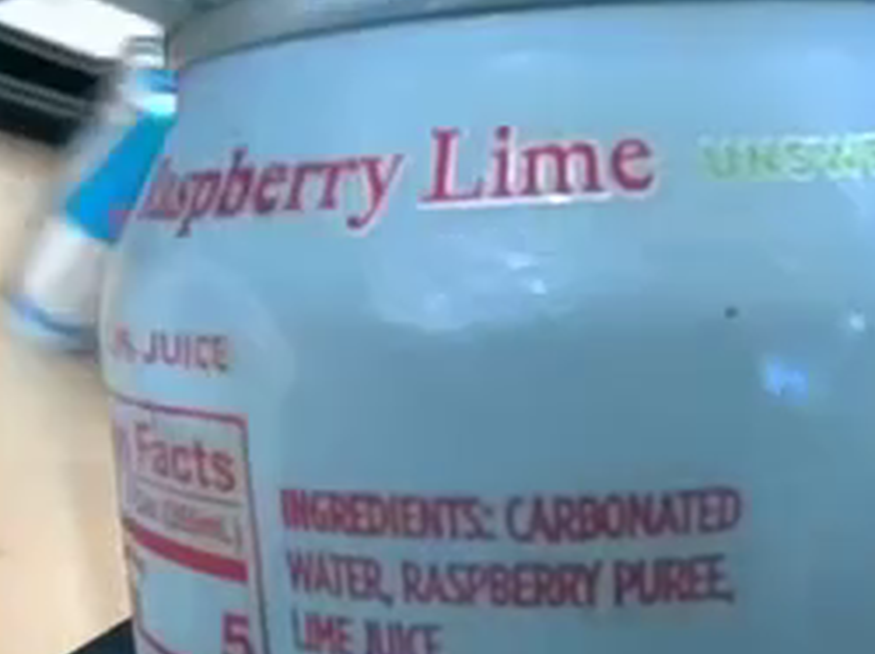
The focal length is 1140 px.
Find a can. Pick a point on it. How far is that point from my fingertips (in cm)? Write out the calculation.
Where the fingertips would meet: at (587, 630), depth ≈ 11.0 cm
Can: at (57, 281), depth ≈ 47.8 cm
Ahead = object depth - fingertip depth = 47.8 - 11.0 = 36.8 cm
Right of the fingertips ≈ -18.9 cm
Down from the fingertips ≈ -8.2 cm
Distance = √(ahead² + right² + down²) = √(36.8² + (-18.9)² + (-8.2)²) = 42.2 cm
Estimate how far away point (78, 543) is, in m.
0.437
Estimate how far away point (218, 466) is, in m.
0.059
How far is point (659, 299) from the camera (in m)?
0.049
